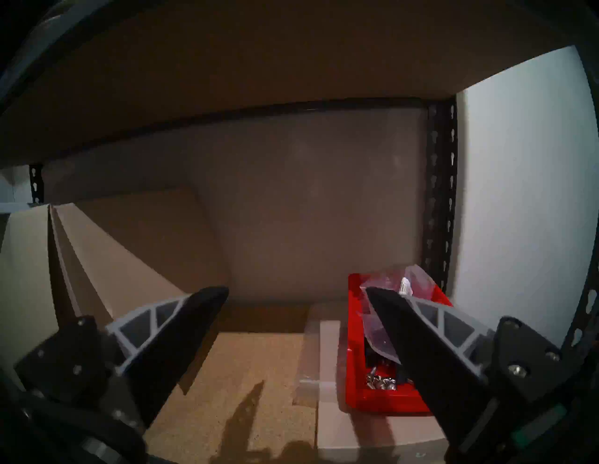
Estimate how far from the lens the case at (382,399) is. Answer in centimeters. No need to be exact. 17 cm
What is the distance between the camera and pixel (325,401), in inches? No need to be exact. 8 in
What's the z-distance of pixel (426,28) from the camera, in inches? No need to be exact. 6 in
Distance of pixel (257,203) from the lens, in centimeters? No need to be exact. 42 cm
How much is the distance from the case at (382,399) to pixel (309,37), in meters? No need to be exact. 0.30 m
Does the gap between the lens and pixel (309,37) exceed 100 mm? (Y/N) Y
